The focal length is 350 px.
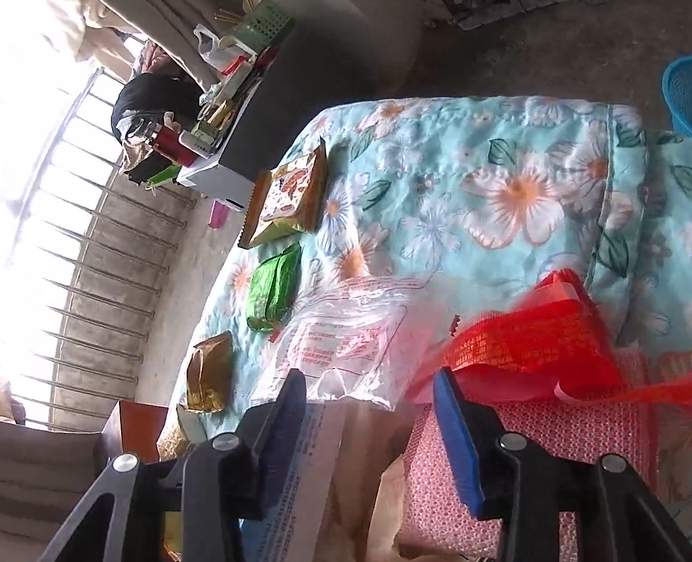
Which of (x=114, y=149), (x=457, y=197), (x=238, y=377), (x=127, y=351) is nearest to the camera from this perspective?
(x=457, y=197)

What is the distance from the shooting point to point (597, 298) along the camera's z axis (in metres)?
0.133

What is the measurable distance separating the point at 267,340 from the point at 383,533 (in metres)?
0.201

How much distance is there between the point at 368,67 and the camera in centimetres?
113.5

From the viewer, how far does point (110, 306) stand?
176.1cm

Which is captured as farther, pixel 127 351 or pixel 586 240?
pixel 127 351

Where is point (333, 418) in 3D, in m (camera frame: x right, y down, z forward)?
(-0.007, 0.069, 0.166)

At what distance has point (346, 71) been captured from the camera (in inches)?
41.28

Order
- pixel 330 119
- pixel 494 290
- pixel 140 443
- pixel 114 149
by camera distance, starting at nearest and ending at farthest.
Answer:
pixel 494 290 → pixel 330 119 → pixel 140 443 → pixel 114 149

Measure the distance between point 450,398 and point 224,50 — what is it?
45.83 inches

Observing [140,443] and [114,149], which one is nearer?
[140,443]

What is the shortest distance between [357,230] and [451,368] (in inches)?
5.46

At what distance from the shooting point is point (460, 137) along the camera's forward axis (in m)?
0.214

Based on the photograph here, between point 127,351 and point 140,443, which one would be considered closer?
point 140,443

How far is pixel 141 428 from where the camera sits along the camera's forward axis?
2.531 feet

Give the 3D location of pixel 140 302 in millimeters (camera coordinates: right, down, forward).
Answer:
(-1280, 122, 1900)

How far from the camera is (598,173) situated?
146 millimetres

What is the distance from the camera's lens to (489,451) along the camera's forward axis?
0.070m

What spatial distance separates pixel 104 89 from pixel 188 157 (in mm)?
1294

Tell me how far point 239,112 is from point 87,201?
4.572ft

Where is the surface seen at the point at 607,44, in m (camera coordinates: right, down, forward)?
(0.712, -0.683, 0.598)

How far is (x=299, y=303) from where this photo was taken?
10.44 inches

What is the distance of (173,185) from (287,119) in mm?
1362
